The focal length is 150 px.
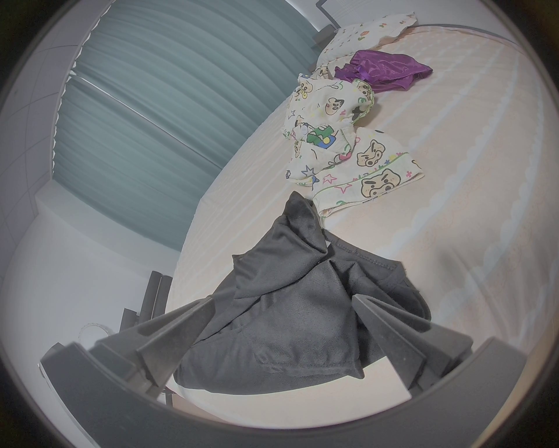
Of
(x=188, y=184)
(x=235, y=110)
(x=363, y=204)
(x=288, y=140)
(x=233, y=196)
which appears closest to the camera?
(x=363, y=204)

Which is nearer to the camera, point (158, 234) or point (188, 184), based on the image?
point (188, 184)

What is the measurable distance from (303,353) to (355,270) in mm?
98

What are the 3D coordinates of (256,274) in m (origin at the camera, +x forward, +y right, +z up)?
(0.227, -0.034, -0.078)

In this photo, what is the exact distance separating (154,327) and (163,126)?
1.800 meters

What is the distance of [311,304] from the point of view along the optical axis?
0.143m

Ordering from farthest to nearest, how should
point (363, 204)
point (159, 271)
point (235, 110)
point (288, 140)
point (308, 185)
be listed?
point (159, 271), point (235, 110), point (288, 140), point (308, 185), point (363, 204)

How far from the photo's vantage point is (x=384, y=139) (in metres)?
0.175

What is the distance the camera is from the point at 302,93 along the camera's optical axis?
294 mm

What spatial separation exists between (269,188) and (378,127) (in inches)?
10.79

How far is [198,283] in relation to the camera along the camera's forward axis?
0.440 metres

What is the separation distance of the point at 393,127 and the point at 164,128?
5.845 feet

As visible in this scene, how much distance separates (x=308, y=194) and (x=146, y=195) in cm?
212.3

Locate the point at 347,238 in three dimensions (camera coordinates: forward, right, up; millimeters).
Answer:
(171, 82, -17)

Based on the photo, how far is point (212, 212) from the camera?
71.8 centimetres

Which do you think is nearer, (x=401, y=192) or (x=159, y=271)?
(x=401, y=192)

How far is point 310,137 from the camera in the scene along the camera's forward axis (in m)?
0.231

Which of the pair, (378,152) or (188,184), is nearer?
(378,152)

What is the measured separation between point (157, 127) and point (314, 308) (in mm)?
1863

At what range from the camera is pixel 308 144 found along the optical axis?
23.4cm

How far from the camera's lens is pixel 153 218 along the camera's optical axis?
67.41 inches

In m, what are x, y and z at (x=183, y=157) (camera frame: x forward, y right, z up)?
(1.344, -1.007, 0.700)

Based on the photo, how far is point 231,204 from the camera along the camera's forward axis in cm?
54.9
